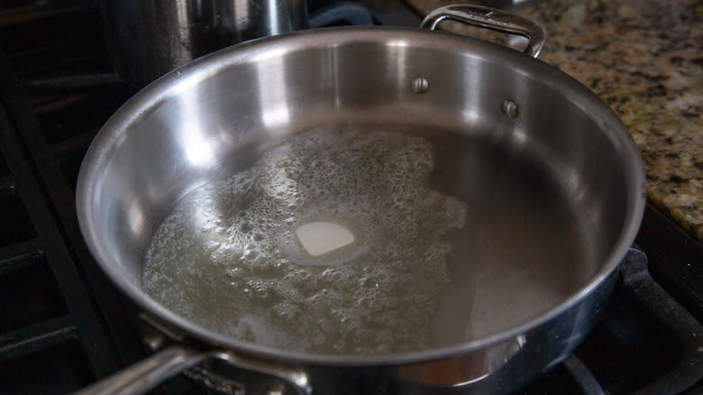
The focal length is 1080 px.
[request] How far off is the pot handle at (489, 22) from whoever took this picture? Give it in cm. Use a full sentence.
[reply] The z-distance from the camera to the pot handle at (489, 22) is 58 cm.
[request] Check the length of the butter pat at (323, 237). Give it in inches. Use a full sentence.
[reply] Physically, the butter pat at (323, 237) is about 1 in in length.
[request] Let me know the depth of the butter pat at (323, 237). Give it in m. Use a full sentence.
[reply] In this image, the depth of the butter pat at (323, 237) is roughly 0.57 m.
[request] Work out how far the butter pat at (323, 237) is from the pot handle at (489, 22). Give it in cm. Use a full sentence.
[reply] The butter pat at (323, 237) and the pot handle at (489, 22) are 15 cm apart.
